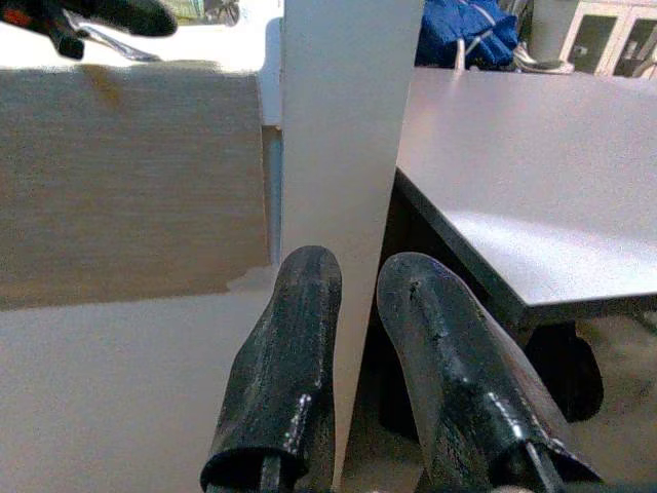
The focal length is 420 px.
Which is closer to where the photo was taken from, the spot at <390, 264> or the spot at <561, 190>?
(1) the spot at <390, 264>
(2) the spot at <561, 190>

1

How far is the spot at <254, 125> from where the picture was taken?
(1) 0.18 m
(2) 0.29 m

2

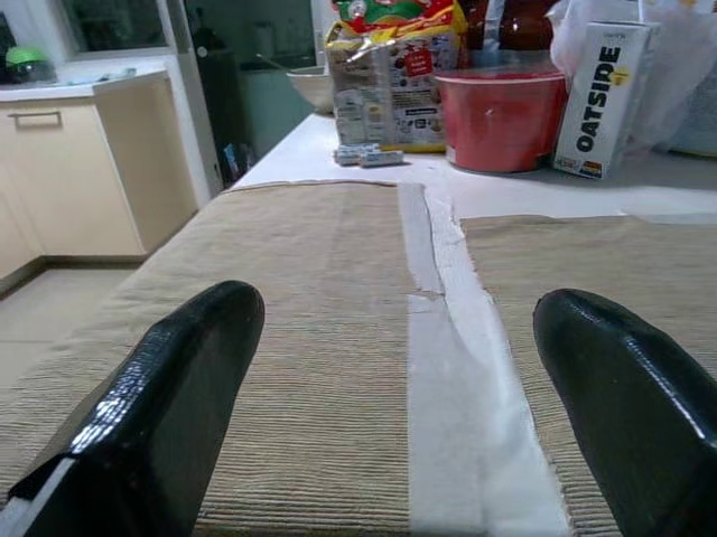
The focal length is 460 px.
Which is closer to where the photo was taken from, the spot at <320, 126> or the spot at <523, 52>?
(1) the spot at <320, 126>
(2) the spot at <523, 52>

2

How far is the spot at <466, 424> from where the picture was taken?
(1) 0.31 m
(2) 0.16 m

2

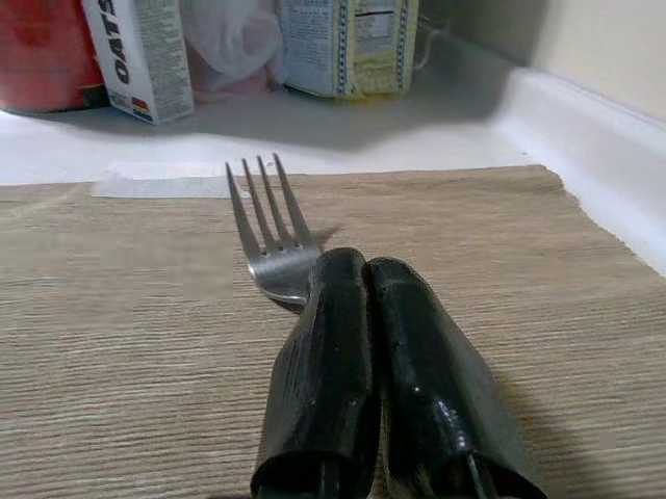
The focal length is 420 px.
Which is closer to where the photo was taken from, the spot at <471, 236> or the spot at <296, 164>?
(1) the spot at <471, 236>
(2) the spot at <296, 164>

1

How far is the spot at <510, 54> from where the picture was taken?
(1) 0.16 m
(2) 0.28 m
(3) 0.09 m

2

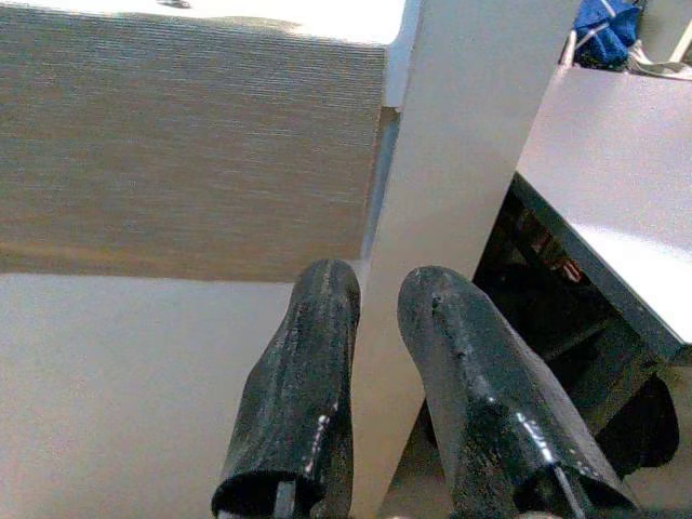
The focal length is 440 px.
Which is closer to where the photo was taken from, the spot at <553, 199> or the spot at <490, 350>?
(1) the spot at <490, 350>
(2) the spot at <553, 199>

1

How far is the spot at <21, 276> from where the picture was taken?
(1) 0.35 m
(2) 0.93 m
(3) 0.57 m
(4) 1.52 m

1

